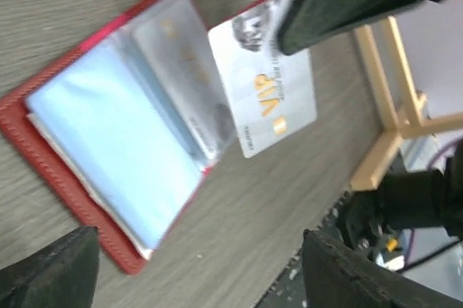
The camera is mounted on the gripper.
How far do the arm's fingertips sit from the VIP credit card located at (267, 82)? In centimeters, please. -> 12.0 centimeters
